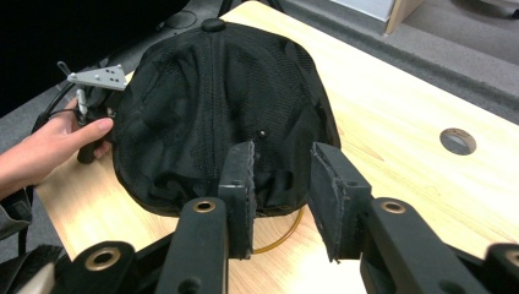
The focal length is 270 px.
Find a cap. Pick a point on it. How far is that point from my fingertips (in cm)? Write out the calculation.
Where the fingertips would meet: pixel (280, 162), depth ≈ 11.2 cm
Cap: pixel (222, 110), depth ≈ 15.9 cm
Forward = object depth - fingertip depth = 15.9 - 11.2 = 4.7 cm
Right of the fingertips ≈ -3.1 cm
Down from the fingertips ≈ -2.8 cm
Straight-line distance = sqrt(forward^2 + right^2 + down^2) = sqrt(4.7^2 + (-3.1)^2 + (-2.8)^2) = 6.3 cm
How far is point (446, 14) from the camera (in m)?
1.509
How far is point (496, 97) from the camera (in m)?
1.174
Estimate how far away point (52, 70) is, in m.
1.281
